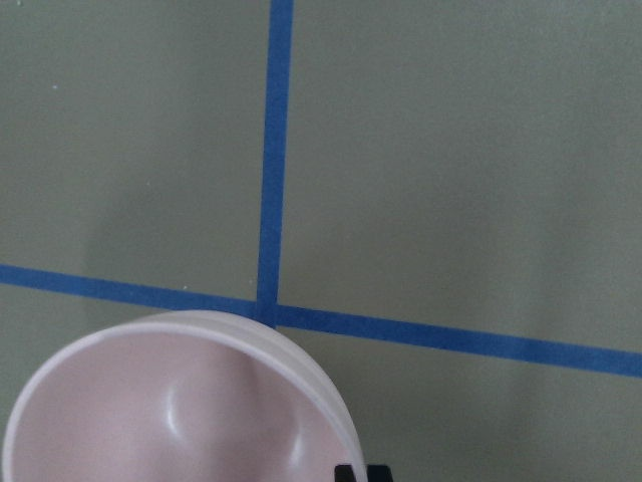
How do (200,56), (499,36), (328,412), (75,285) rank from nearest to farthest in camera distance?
1. (328,412)
2. (499,36)
3. (200,56)
4. (75,285)

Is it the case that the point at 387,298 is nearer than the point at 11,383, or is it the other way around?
the point at 387,298

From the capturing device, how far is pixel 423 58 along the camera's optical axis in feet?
0.62

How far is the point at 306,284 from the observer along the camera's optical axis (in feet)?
0.68

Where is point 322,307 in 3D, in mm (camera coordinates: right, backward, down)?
(1, -206, 30)

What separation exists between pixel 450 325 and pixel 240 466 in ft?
0.37

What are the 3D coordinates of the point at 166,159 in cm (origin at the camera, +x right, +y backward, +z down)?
(-7.1, -21.3, -3.7)

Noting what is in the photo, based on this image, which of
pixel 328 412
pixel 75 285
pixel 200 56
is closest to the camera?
pixel 328 412

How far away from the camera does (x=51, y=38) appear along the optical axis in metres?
0.22

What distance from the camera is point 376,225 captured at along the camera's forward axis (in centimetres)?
19.8

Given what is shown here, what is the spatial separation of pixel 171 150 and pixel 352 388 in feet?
0.45

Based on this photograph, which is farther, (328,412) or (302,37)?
(302,37)

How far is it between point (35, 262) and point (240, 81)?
137 millimetres

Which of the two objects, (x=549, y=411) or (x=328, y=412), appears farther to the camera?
(x=549, y=411)

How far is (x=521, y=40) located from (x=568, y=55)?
0.061 ft

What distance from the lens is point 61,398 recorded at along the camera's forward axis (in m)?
0.17

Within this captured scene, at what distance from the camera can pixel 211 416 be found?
0.21 meters

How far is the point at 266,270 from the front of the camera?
20.9 cm

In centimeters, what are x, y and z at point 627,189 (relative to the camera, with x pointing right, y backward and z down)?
(11.9, -17.9, -1.9)

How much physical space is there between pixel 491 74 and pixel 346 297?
4.29 inches

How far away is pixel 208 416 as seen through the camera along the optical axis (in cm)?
20.7

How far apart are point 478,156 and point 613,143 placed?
5.0 cm

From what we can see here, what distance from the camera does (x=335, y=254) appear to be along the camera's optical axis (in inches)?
7.97
